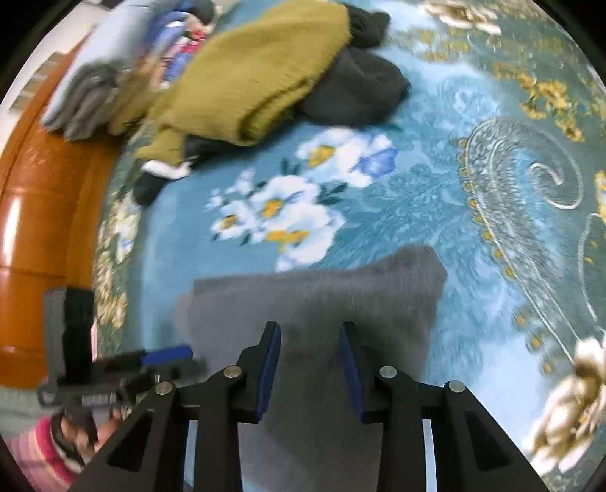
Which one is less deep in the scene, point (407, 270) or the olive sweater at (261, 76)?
Should be point (407, 270).
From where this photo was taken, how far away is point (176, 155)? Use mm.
I'd say 312 mm.
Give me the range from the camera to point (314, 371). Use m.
0.178 m or so.
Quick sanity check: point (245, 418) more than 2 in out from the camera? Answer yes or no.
yes
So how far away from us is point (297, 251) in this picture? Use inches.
Looks like 8.2 in.
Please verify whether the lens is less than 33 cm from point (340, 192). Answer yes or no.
yes
